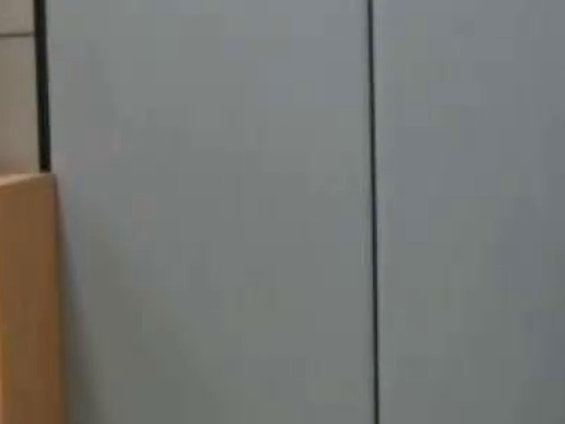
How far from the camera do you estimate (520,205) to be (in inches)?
47.40

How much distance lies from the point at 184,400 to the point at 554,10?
0.798 meters

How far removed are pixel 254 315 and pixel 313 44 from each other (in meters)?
0.364

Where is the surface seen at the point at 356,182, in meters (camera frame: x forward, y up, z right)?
(1.205, 0.038, 0.123)

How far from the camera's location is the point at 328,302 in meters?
1.222

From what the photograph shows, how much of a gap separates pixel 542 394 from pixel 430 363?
194 millimetres

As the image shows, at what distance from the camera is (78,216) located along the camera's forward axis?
1203 mm

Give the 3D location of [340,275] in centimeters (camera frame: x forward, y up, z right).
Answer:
(121.8, -8.2, 9.7)

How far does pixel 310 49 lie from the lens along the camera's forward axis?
1185 mm

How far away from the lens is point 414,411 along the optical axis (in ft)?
4.070

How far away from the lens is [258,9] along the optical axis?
3.865 ft

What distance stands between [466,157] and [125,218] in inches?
23.08

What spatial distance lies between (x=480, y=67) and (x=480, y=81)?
18 millimetres

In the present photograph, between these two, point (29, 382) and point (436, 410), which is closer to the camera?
point (29, 382)

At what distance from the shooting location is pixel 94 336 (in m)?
1.222

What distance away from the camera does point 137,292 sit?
121.6cm

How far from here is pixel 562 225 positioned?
119.9 centimetres

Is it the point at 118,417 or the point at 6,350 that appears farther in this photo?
the point at 118,417

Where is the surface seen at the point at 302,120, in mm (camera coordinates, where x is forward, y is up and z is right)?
(1195, 117, 31)

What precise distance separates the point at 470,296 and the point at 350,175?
0.257m
